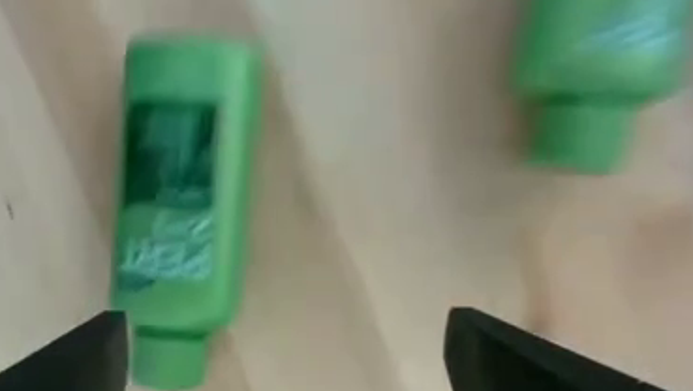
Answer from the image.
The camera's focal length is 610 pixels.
Nearer to camera: the spot at pixel (581, 19), or the spot at pixel (579, 247)? Answer: the spot at pixel (581, 19)
How far back from the lens is the spot at pixel (491, 0)? (Unit: centimeters) Round it. Spell it out. Answer: eighteen centimetres
how far between the spot at pixel (348, 303) and the spot at pixel (491, 0)
(Unit: centimeters) Round it. Spell it out. Answer: ten centimetres
Compute the depth of the spot at pixel (348, 303) in camera coordinates. (Unit: centimeters) Round it. Spell it out. Answer: nineteen centimetres
